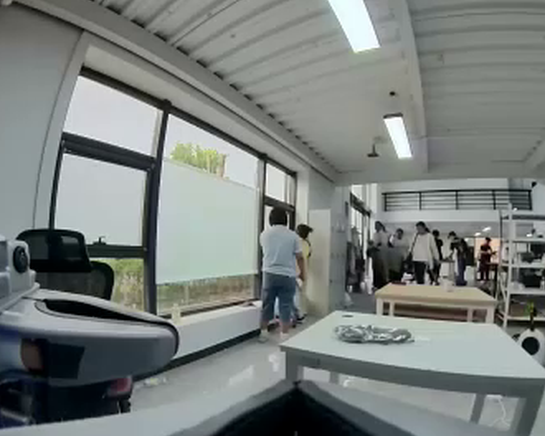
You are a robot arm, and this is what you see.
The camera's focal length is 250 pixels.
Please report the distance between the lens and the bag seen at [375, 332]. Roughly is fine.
78 centimeters.
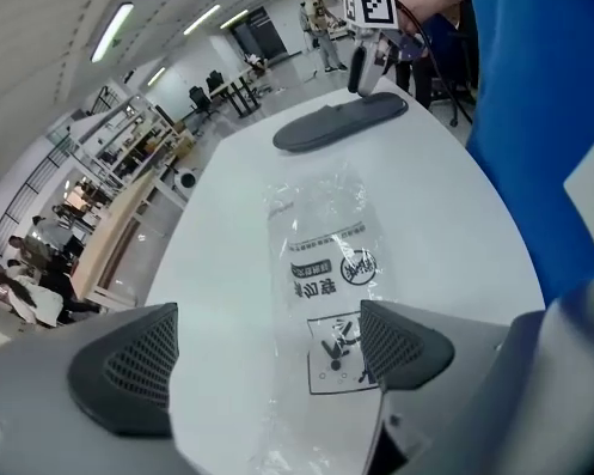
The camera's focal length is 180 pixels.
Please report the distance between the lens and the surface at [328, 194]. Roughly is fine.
27 centimeters.
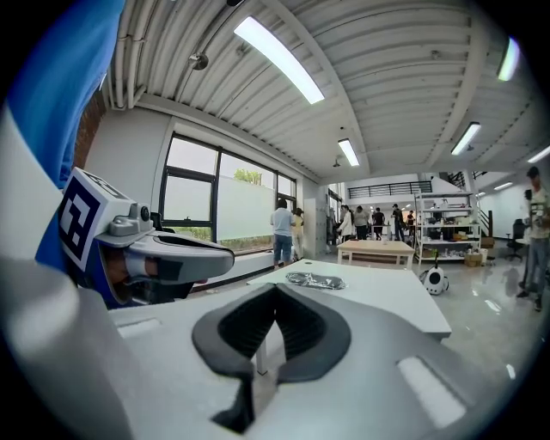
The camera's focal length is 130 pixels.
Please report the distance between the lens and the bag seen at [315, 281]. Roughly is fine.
58 centimeters.
